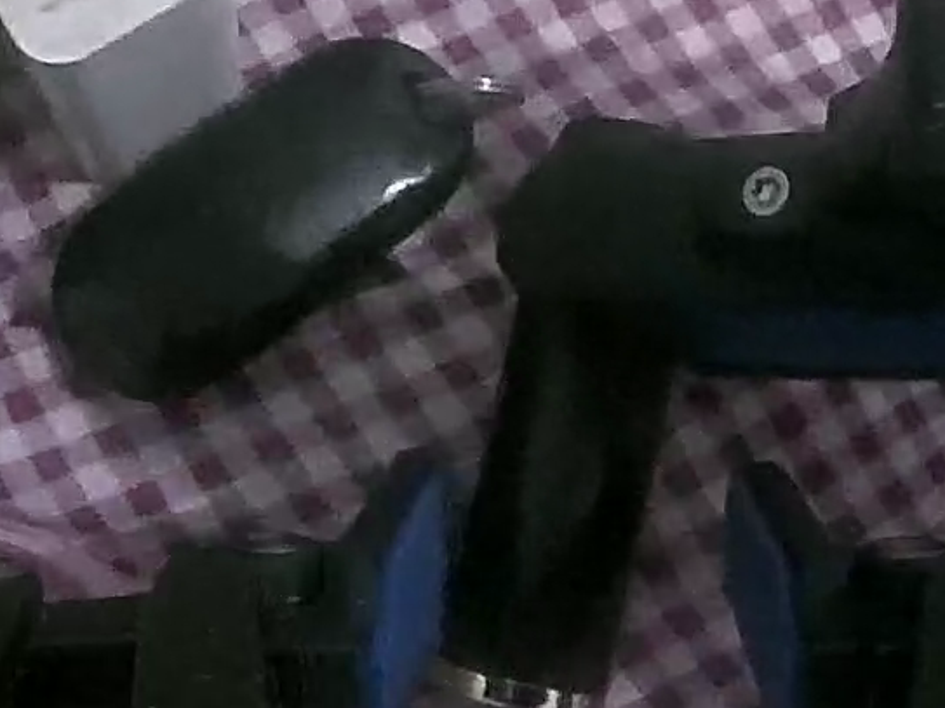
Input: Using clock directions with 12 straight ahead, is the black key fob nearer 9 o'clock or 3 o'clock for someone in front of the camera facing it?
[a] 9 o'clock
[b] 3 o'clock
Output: b
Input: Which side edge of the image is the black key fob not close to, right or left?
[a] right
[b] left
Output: a
